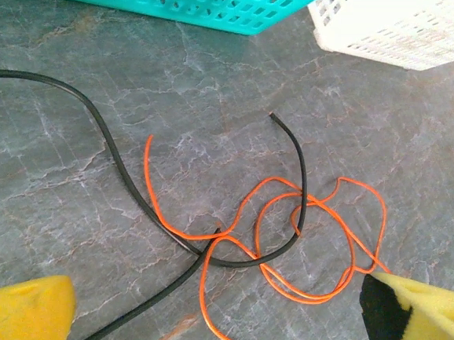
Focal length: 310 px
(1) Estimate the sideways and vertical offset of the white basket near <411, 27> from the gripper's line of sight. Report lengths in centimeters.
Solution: right: 16, then up: 7
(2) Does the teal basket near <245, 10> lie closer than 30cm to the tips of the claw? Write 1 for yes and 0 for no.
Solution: 1
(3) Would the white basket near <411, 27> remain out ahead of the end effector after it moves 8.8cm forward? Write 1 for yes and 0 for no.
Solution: 1
